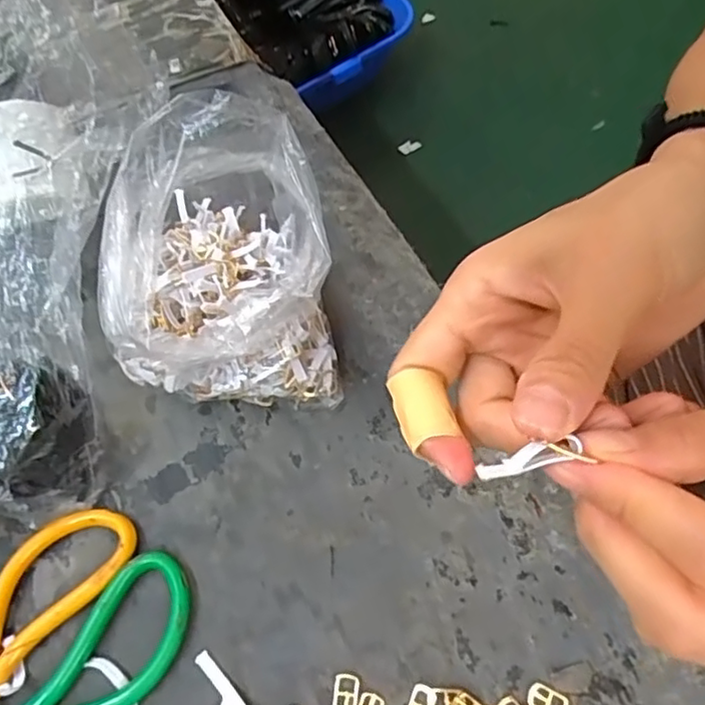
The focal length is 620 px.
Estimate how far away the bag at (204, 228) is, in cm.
36.3
